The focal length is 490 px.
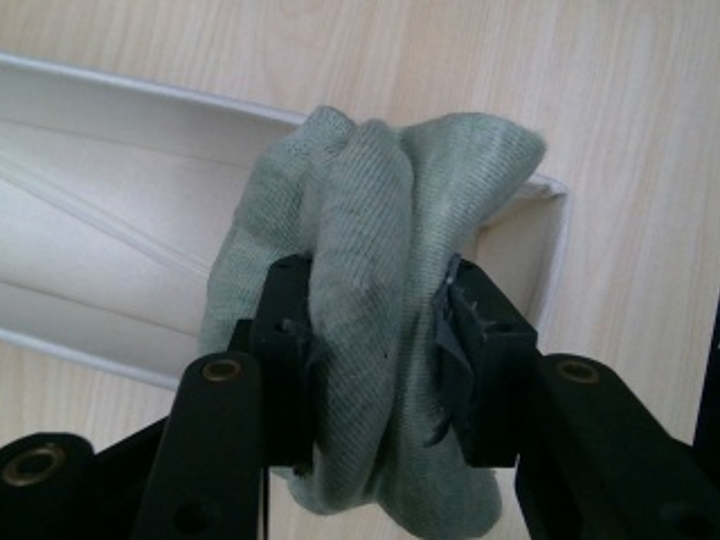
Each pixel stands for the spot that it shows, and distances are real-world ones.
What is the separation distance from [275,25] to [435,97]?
104 mm

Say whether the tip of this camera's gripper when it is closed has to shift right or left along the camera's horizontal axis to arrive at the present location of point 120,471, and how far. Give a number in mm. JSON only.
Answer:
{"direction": "left", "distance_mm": 35}

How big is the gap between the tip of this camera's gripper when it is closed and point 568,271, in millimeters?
190

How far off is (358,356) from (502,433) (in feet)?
0.087

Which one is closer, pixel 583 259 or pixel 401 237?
pixel 401 237

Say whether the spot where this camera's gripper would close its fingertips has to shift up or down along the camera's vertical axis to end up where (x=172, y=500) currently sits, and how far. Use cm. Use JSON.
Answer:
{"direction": "down", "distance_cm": 1.6}

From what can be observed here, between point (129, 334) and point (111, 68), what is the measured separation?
16.2 cm

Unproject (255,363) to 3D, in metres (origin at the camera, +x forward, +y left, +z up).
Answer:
(0.074, 0.016, -0.014)

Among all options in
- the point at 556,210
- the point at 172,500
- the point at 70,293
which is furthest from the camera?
the point at 70,293

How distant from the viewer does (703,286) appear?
26.8 centimetres

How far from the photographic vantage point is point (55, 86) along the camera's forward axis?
0.725 feet

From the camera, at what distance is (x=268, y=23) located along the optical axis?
28.6cm

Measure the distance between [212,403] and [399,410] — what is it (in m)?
0.038

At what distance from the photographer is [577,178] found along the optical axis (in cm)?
27.3

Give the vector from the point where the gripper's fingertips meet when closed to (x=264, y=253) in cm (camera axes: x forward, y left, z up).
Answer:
(0.5, 2.6, 1.2)

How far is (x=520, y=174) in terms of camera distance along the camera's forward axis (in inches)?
3.82

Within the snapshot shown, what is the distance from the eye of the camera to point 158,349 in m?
0.264

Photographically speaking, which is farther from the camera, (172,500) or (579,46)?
(579,46)

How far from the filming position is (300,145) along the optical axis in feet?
0.353

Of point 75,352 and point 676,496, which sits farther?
point 75,352

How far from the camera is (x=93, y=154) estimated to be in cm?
27.1

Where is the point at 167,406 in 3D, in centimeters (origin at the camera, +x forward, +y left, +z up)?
(27.0, 10.9, -7.7)

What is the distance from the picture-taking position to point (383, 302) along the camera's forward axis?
0.272 ft

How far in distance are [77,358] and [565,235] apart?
17.5 cm

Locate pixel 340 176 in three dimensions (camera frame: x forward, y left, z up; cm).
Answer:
(9.0, 0.4, 1.7)

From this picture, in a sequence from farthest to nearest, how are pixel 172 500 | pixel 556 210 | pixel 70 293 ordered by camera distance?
1. pixel 70 293
2. pixel 556 210
3. pixel 172 500
